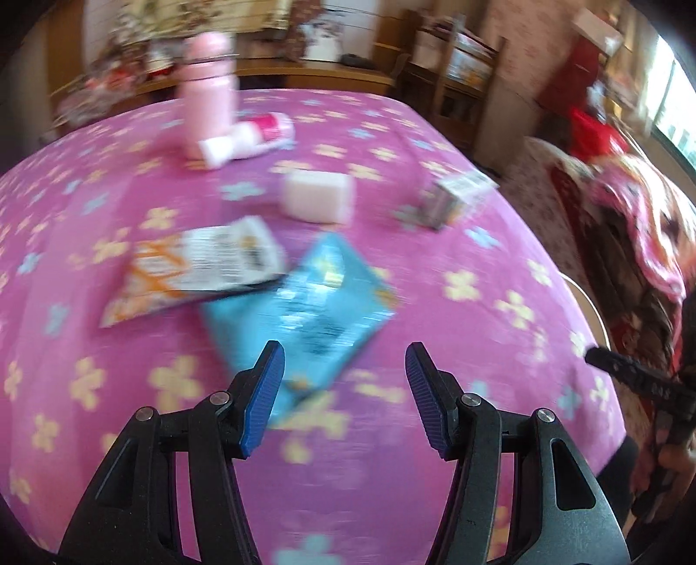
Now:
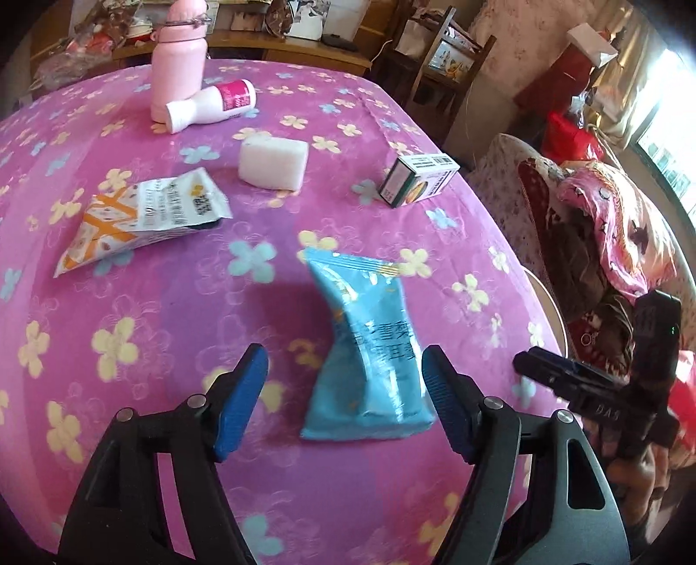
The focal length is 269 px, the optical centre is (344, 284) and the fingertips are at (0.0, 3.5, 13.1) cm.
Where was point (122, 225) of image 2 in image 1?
[172, 281]
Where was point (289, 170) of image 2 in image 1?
[334, 204]
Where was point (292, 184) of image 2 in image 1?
[337, 216]
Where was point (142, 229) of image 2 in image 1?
[197, 287]
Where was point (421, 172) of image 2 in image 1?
[460, 194]
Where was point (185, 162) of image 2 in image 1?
[228, 199]
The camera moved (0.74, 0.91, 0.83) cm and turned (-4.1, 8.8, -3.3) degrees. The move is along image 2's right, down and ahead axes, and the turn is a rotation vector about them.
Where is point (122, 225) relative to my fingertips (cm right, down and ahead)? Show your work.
In image 1: (172, 281)
Lens distortion: too large to triangulate
Estimated depth ≈ 12.3 cm
Right of the camera ≈ -14.1 cm
Down from the camera ≈ -3.7 cm
From the fingertips = (right, down, depth) - fingertips = (-14.1, -3.7, 12.3) - (0.0, 3.5, 13.1) = (-14.1, -7.2, -0.8) cm
Between the fingers? no
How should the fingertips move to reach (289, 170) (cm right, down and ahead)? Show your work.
In image 1: (334, 204)
Lens distortion: small
Without the rotation = (334, 204) rotated by (4.1, -8.8, 3.3) degrees = (297, 179)
Shift in y = 179 - 170 = 9 px, too small to triangulate
Estimated depth ≈ 21.2 cm
Right of the camera ≈ -4.7 cm
Down from the camera ≈ -9.8 cm
From the fingertips = (right, down, depth) - fingertips = (-4.7, -9.8, 21.2) - (0.0, 3.5, 13.1) = (-4.7, -13.3, 8.1) cm
Between the fingers? no
